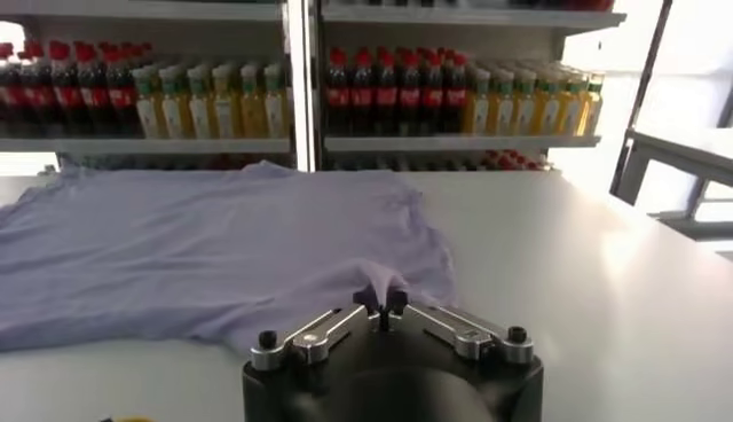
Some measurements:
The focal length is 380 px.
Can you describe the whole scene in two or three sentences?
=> A black gripper with metal linkages holds the edge of a lavender piece of fabric spread over a white tabletop. Behind the table, shelves are stocked with rows of dark bottles with red caps and labels, and yellow bottles with pale labels. Bright light comes in from the right side.
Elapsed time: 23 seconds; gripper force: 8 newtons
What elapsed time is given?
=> 23 seconds
If I'm looking through this camera, how far away is the spot at (44, 146), in cm? Format: JSON
=> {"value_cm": 106.9}
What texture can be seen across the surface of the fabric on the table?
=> Wrinkles and soft folds
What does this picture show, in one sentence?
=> A black robotic gripper is pinching the edge of a light purple cloth on a white table, with shelves of bottled drinks behind it.
